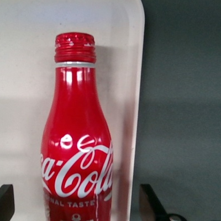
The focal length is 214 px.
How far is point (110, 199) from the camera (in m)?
0.159
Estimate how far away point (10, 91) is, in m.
0.186
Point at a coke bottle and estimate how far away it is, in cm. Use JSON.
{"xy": [77, 164], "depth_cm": 13.6}
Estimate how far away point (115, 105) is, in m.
0.186
